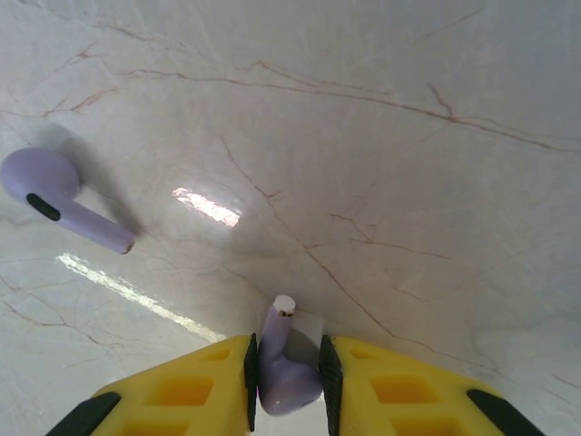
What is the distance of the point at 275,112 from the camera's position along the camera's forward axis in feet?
0.236

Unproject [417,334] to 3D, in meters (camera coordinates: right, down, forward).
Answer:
(0.031, 0.027, 0.084)

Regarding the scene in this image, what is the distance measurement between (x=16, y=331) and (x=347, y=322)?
108mm

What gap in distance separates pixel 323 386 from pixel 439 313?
0.034 m

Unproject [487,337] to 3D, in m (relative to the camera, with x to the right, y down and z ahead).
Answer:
(0.046, 0.027, 0.081)

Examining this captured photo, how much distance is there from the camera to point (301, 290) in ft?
0.283

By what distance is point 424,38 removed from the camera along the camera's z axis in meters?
0.062

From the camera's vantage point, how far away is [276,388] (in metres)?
0.084

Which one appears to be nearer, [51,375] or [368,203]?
[368,203]

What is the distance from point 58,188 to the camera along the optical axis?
0.079 metres

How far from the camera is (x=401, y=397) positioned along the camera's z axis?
0.229 ft

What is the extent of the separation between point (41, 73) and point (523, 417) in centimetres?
11.4

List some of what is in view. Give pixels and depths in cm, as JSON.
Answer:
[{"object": "lavender earbud", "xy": [283, 381], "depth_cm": 8.4}]

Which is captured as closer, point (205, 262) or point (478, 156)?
point (478, 156)

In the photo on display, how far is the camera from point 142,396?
0.061 meters

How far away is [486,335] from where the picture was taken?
0.264ft

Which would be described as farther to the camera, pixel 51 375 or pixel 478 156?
pixel 51 375
